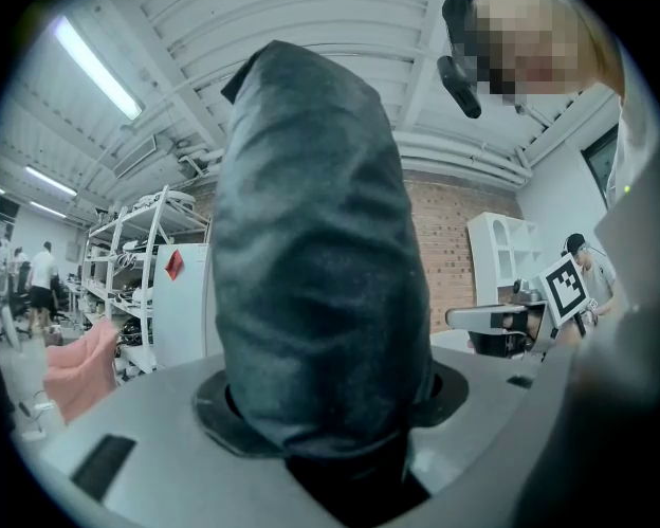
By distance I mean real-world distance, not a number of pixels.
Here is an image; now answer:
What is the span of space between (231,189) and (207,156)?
6.148ft

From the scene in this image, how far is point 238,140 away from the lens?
0.076 m

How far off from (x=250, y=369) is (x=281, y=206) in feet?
0.296

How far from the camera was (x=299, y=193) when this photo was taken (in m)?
0.075

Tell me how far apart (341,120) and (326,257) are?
0.266 ft

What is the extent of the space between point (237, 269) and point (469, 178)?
2.448 m

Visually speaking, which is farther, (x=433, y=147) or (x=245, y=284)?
(x=433, y=147)

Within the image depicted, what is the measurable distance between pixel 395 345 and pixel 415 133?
1.722 meters

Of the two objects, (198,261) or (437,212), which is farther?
(437,212)

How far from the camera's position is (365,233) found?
0.076 meters

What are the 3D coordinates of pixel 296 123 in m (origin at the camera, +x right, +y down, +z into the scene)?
(-0.019, -0.082, 0.074)

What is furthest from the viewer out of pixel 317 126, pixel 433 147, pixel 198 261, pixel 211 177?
pixel 211 177

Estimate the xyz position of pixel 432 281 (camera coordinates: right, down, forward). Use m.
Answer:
(0.922, 0.164, 1.301)

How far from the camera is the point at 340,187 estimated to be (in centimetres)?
7.6

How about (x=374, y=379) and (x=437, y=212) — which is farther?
(x=437, y=212)

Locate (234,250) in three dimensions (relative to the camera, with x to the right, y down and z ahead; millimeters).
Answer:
(-51, -7, 78)

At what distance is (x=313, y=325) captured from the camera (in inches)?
2.96

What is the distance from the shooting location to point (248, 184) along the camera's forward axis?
0.251ft

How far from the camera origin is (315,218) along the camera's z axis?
0.075 m

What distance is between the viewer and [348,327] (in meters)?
0.075

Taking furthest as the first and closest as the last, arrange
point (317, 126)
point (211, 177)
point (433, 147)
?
point (211, 177)
point (433, 147)
point (317, 126)

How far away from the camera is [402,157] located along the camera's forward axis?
1352mm

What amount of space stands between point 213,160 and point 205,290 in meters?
1.520
